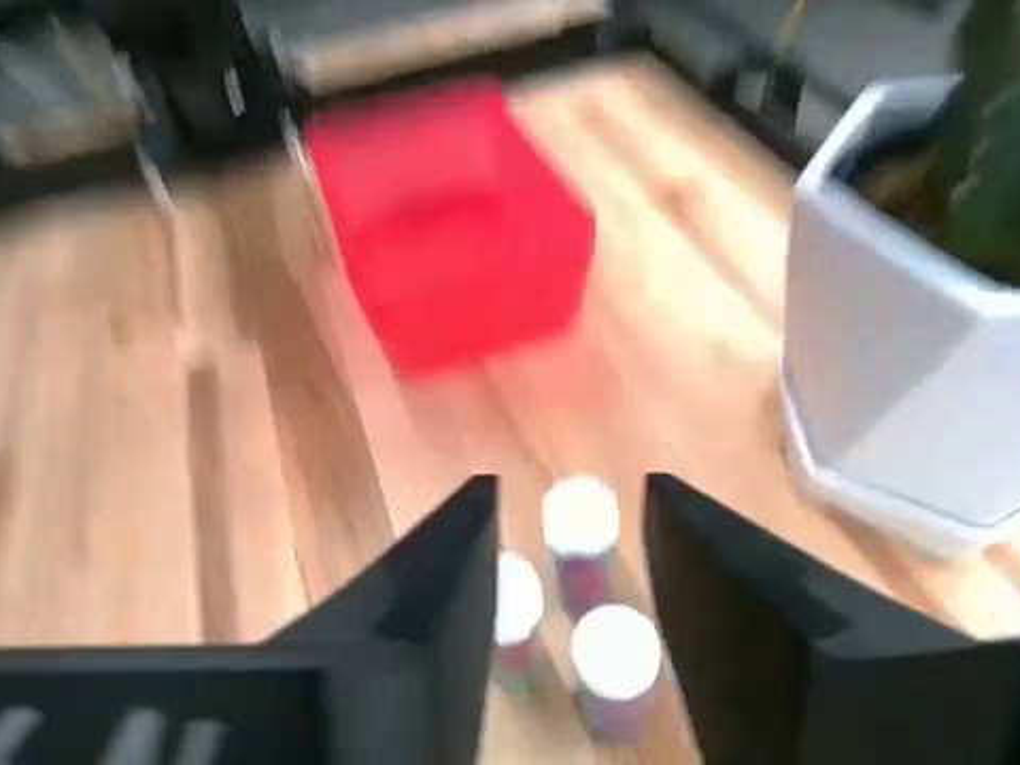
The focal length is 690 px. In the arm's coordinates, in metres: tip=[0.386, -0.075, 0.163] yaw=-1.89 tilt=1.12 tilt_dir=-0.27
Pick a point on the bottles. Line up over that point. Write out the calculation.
Bottles: at (579, 519)
Spot straight below the gripper: below the picture
Error right in the picture ≈ 0.001 m
Error up in the picture ≈ 0.068 m
Picture right, in the arm's axes = (cos(yaw), sin(yaw)) = (cos(-1.89), sin(-1.89)) = (-0.314, -0.949)
Picture up, in the arm's axes = (-sin(yaw), cos(yaw)) = (0.949, -0.314)
Move = error right * picture right + error up * picture up = 0.001 * (-0.314, -0.949) + 0.068 * (0.949, -0.314) = (0.064, -0.022) m
Goal = tip + move = (0.386, -0.075) + (0.064, -0.022) = (0.450, -0.097) m
Distance to move = sqrt(0.064^2 + (-0.022)^2) = 0.068 m
Lined up already (within 0.02 m)? 0.068 >= 0.02, so no
